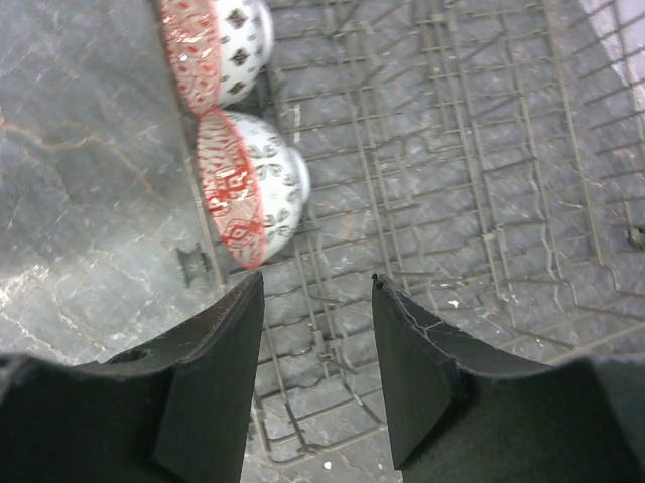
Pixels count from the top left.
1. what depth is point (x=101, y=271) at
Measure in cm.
32.2
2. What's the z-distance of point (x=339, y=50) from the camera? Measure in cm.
38.0
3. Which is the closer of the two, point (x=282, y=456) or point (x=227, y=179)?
point (x=227, y=179)
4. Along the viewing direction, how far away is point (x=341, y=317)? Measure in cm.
37.6
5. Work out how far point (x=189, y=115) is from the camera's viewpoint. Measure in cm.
34.2
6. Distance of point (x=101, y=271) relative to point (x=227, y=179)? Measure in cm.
15.4
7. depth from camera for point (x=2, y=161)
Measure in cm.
30.4
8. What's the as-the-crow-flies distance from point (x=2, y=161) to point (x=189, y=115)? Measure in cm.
14.8
